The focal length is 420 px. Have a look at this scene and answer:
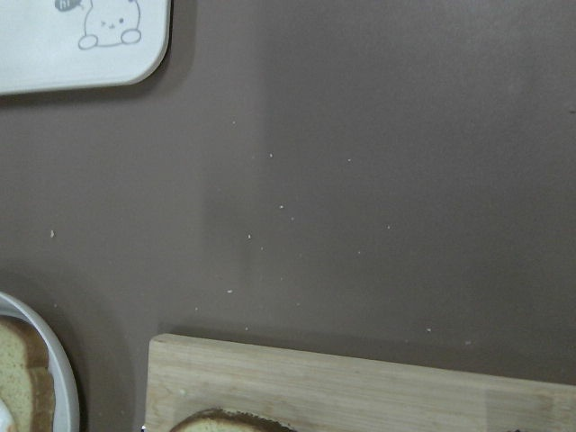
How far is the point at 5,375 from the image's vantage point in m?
0.320

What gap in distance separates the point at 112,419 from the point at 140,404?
0.029m

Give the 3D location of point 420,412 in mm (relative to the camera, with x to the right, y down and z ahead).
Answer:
(75, 113, 237)

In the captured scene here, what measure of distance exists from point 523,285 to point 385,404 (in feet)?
0.347

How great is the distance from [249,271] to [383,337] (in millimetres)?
99

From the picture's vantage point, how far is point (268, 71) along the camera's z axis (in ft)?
0.965

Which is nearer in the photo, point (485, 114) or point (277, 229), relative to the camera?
point (485, 114)

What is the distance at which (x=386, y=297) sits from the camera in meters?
0.262

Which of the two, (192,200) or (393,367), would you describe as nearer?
(393,367)

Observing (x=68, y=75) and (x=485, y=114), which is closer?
(x=485, y=114)

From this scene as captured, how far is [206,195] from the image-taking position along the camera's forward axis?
303mm

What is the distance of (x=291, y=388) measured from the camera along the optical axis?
25.9 cm

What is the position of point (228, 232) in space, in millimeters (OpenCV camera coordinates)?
(-43, 13, 296)

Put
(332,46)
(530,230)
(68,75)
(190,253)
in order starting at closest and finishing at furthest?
(530,230), (332,46), (190,253), (68,75)

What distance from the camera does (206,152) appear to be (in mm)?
305

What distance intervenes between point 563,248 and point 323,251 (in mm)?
139

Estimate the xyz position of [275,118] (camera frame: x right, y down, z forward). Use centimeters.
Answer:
(-0.9, -6.7, 29.1)

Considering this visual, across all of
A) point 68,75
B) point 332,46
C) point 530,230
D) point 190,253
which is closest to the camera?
point 530,230

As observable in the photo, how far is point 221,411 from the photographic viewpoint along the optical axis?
261 mm

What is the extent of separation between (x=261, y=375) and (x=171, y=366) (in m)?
0.065

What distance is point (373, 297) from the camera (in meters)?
0.265

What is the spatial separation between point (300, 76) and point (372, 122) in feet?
0.199

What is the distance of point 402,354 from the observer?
257 mm
